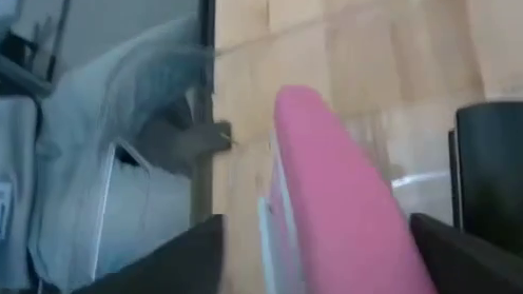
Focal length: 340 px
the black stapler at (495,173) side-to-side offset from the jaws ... Right: 67 millimetres.
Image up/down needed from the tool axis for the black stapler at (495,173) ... Up.
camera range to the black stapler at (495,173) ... 126 millimetres.
